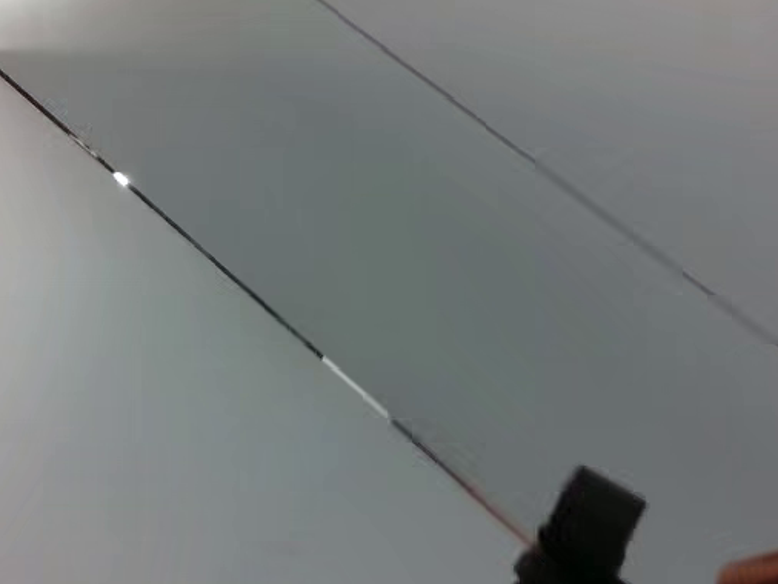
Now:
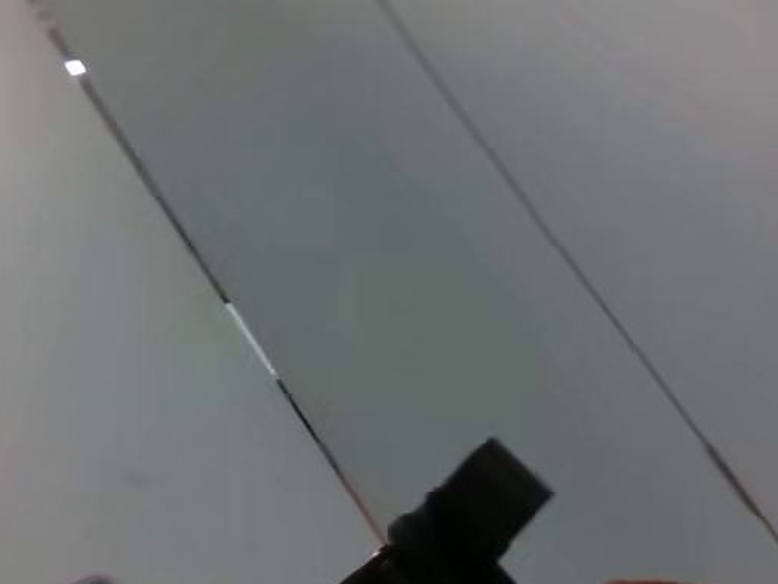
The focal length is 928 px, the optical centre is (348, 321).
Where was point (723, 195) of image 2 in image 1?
[760, 132]
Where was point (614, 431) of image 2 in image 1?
[722, 381]
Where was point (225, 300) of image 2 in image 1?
[319, 355]
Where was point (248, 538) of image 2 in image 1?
[400, 573]
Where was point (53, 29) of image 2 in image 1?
[96, 156]
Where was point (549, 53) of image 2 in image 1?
[553, 46]
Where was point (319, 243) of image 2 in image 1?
[388, 278]
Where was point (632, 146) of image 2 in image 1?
[658, 110]
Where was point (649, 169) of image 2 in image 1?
[681, 126]
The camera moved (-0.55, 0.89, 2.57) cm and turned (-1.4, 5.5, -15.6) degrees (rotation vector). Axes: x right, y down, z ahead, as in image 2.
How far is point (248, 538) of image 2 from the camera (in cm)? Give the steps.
In image 1: (400, 573)
Lens distortion: small
Without the rotation = (400, 573) rotated by (1.4, -5.5, 15.6) degrees = (245, 542)
Parallax in y = 542 - 538 = 4 px, too small to triangulate
Depth by eye ≈ 84.2 cm
